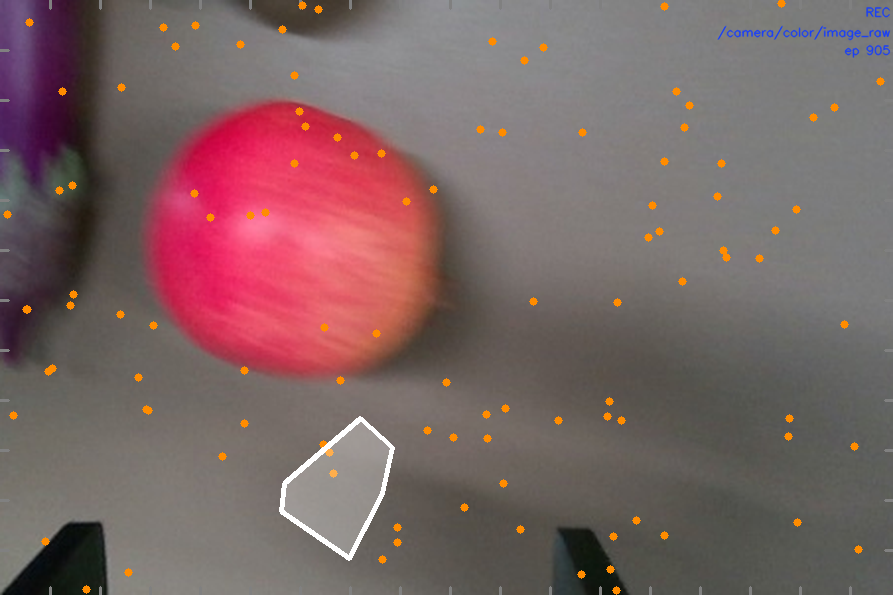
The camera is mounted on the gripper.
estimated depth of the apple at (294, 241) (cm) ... 19
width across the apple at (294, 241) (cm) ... 8
